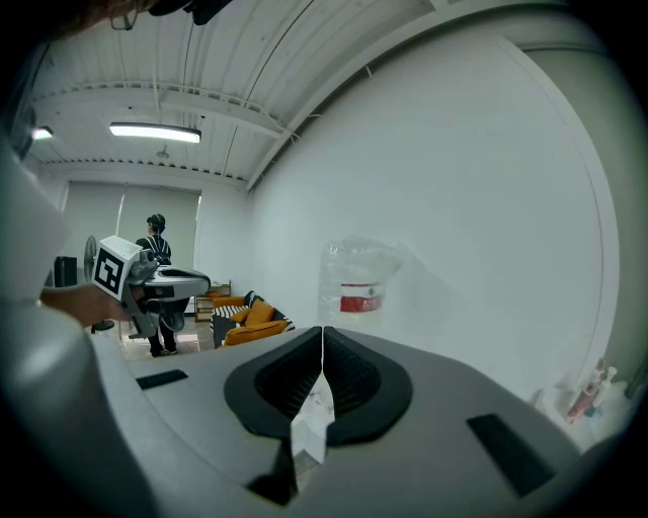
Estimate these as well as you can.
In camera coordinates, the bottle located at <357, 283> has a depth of 495 millimeters.
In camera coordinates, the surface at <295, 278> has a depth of 1310 millimeters.
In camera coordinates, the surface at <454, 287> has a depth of 445 millimeters.
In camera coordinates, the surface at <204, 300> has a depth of 2335 millimeters.
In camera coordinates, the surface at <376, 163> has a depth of 726 millimeters.
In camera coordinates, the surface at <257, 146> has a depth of 1823 millimeters.
